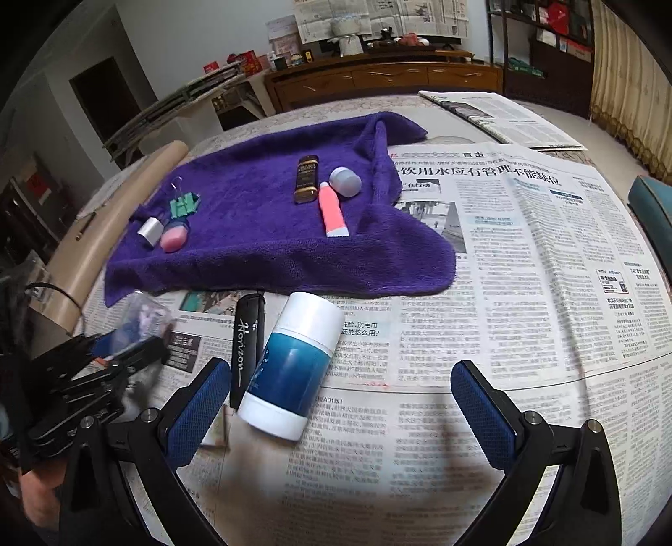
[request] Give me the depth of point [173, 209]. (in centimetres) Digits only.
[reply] 27.8
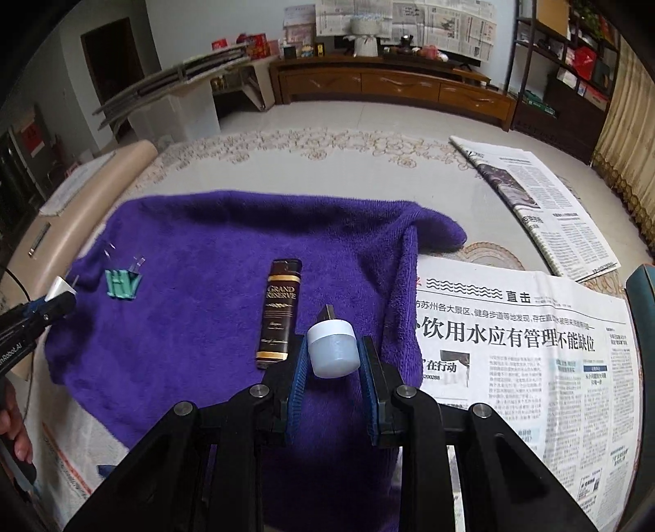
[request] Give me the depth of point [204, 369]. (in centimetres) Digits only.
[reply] 14.7
